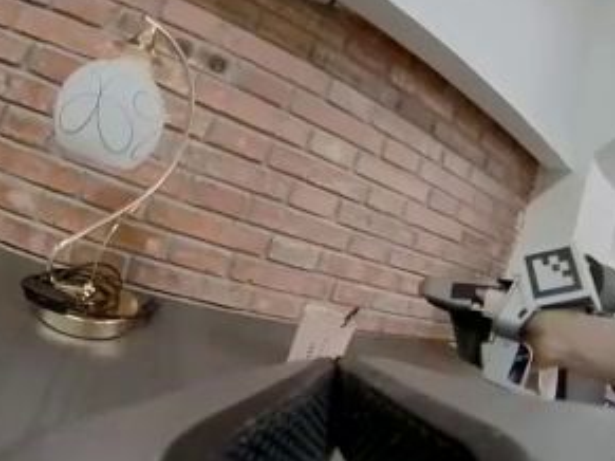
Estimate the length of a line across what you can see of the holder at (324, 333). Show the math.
Actual size ≈ 8.7 cm
Edge pixels: (296, 329), (349, 342)
Size in the image = √((349 - 296)² + (342 - 329)²) = 55 px
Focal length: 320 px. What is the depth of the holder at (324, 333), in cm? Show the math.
Depth = focal length · actual size / size in the image = 320 · 8.7 / 55 = 50.6 cm
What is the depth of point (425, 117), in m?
0.779
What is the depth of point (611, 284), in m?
0.778
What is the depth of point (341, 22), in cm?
64.5
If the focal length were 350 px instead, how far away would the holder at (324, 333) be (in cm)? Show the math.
Depth = focal length · actual size / size in the image = 350 · 8.7 / 55 = 55.4 cm
